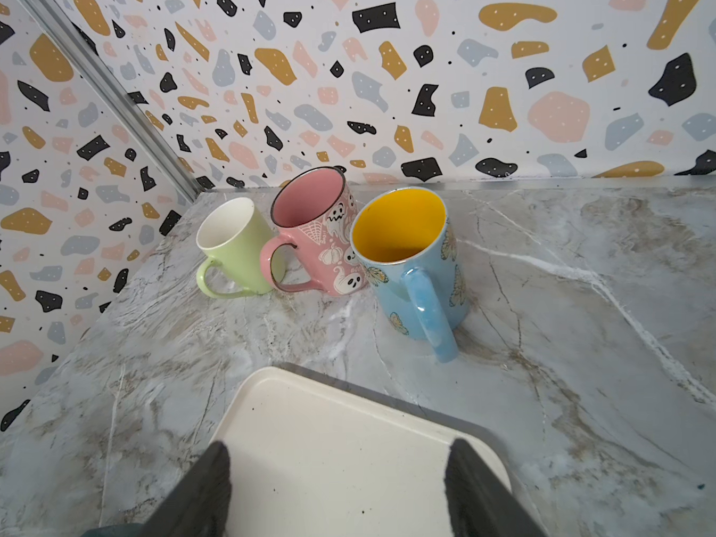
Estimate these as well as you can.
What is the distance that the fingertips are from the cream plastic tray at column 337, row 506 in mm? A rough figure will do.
238 millimeters
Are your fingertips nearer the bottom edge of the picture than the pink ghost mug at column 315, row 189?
yes
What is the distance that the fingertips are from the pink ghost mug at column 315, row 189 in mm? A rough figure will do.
337 millimeters
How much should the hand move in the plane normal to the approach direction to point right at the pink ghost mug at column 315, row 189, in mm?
left by 21 millimeters, then down by 35 millimeters
